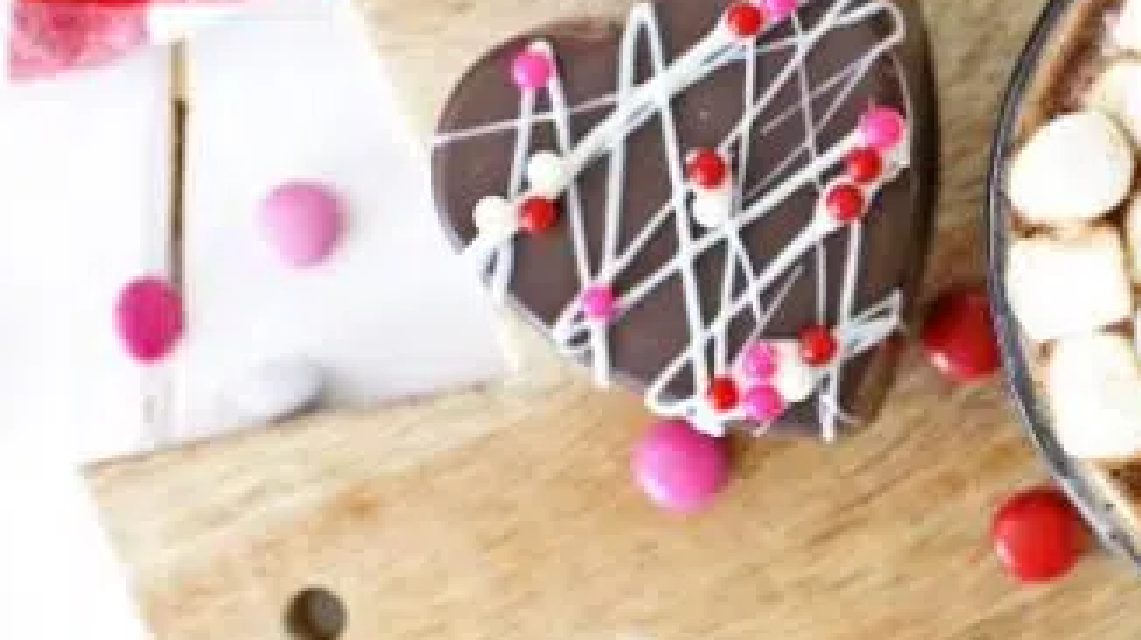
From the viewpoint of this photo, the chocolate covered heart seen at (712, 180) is 61.5 centimetres away.
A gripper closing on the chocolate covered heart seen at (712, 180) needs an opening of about 6.4 centimetres.
